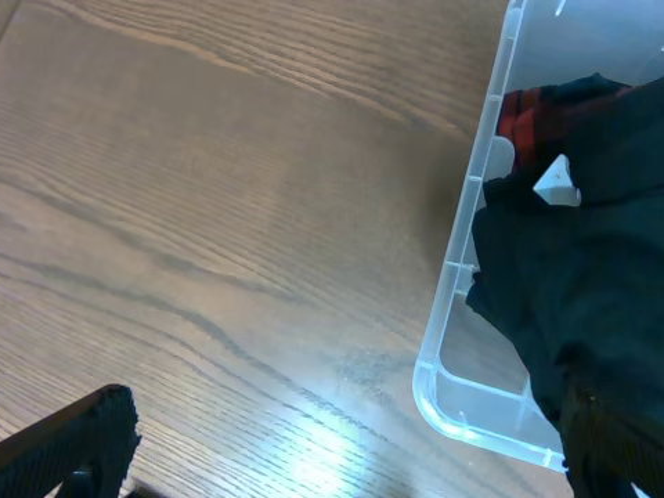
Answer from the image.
What forward distance along the approach axis separates the fingertips from the black garment at (x=641, y=275)?
Options: 62 mm | 127 mm | 30 mm | 259 mm
127 mm

In which direction and by how much should the end effector translate sideways to align with the black garment at (x=641, y=275)?
Options: 153 mm right | 153 mm left
153 mm right

